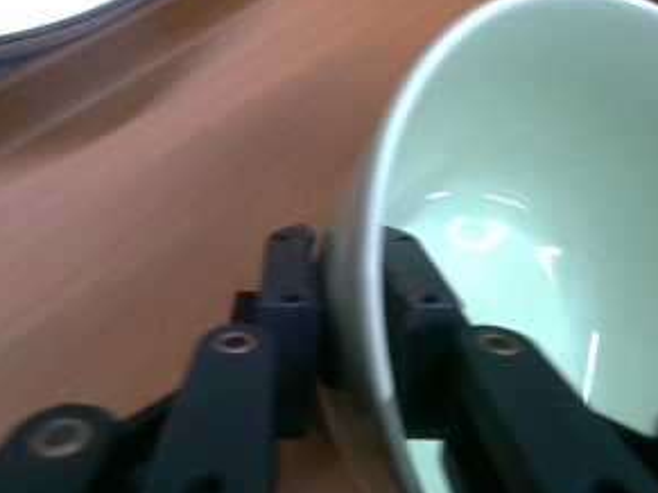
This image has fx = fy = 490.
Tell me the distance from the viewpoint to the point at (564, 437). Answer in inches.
Approximately 2.2 in.
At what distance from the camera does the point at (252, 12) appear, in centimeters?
Approximately 13.9 cm.
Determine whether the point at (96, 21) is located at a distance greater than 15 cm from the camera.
No.
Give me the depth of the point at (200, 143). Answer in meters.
Approximately 0.124 m.
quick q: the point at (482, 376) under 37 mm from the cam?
No.
